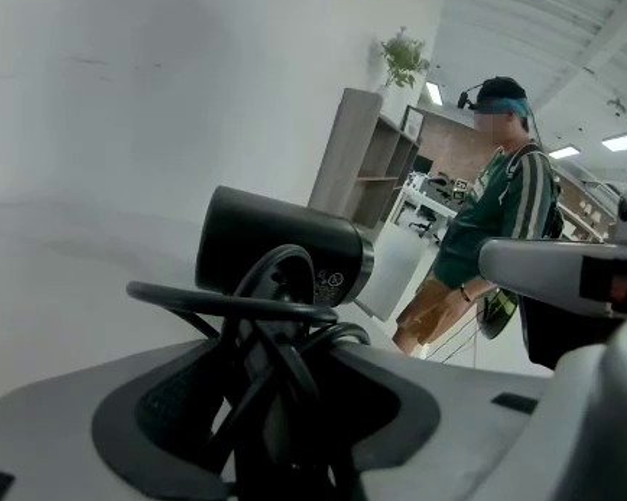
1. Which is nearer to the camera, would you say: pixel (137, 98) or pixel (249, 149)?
pixel (137, 98)
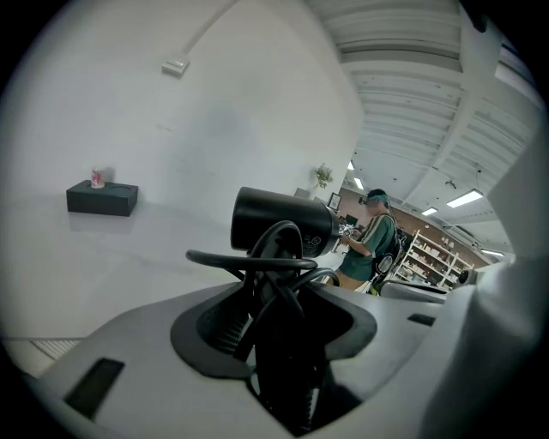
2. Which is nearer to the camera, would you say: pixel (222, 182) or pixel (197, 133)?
pixel (197, 133)
